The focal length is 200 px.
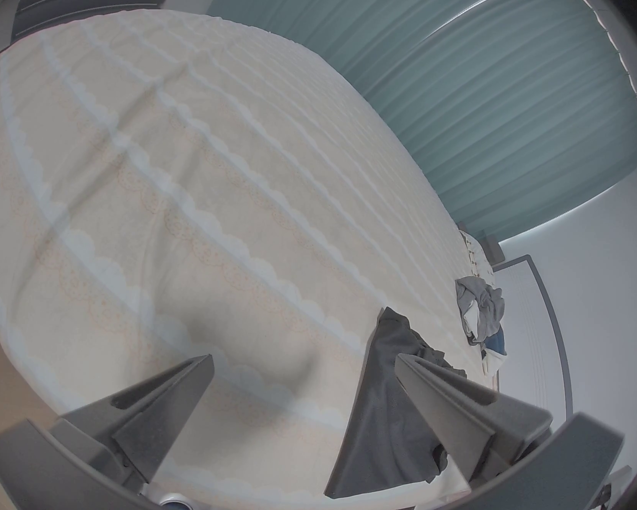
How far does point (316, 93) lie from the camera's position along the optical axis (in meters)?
0.434

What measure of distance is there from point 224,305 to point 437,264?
560 mm

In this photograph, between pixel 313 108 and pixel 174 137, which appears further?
pixel 313 108

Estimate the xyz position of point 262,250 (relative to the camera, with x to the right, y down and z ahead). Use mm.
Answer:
(-47, -4, 164)

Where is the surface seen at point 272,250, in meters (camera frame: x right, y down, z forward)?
(-0.040, -0.004, 0.171)

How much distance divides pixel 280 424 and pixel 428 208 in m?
0.829

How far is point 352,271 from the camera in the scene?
235 millimetres

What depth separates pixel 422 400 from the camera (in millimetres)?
64

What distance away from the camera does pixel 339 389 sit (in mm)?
159

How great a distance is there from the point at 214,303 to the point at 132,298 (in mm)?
52

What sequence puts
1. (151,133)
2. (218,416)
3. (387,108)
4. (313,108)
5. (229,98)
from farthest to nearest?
(387,108), (313,108), (229,98), (151,133), (218,416)

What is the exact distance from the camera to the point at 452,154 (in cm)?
125.1

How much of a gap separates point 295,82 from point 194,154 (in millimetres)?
396

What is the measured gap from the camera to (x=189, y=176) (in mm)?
141

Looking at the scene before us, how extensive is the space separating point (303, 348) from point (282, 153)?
223 mm

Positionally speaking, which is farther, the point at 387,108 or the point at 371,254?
the point at 387,108

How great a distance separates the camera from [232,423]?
0.308ft

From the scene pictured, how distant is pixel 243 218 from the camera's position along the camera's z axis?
0.163m

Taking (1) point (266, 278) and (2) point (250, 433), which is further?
(1) point (266, 278)

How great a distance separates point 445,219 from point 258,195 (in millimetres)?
1127

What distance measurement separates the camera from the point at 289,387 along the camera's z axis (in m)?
0.130

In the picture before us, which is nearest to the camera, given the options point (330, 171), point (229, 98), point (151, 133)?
point (151, 133)

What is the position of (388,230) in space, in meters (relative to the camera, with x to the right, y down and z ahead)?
(0.126, -0.045, 0.352)
